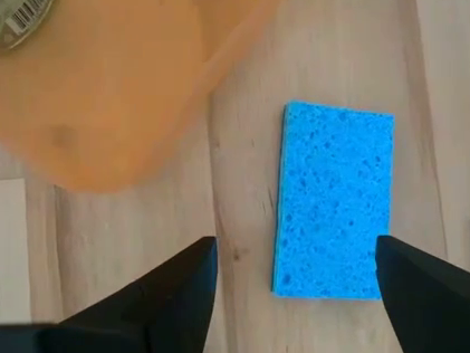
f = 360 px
What's the forward offset of the blue sponge from the fingertips along the tool axis?
The blue sponge is 3.3 inches ahead.
Please report the left/right offset of the blue sponge from the gripper.
Approximately 1.0 inches to the right.
